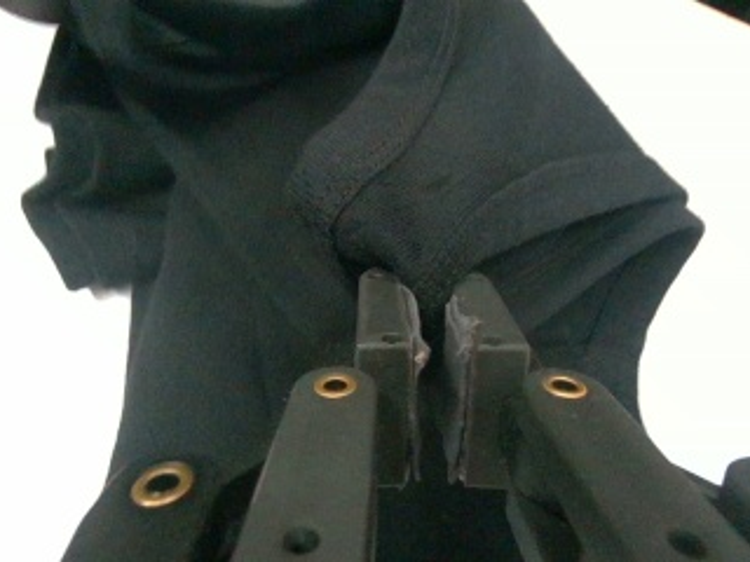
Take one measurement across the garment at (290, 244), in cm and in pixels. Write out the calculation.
True size ≈ 17.9 cm
Edge pixels: (45, 244), (694, 244)
Apparent size = 694 − 45 = 649 px
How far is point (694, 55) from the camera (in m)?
0.280
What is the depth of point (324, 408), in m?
0.067
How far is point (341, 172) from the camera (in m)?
0.107
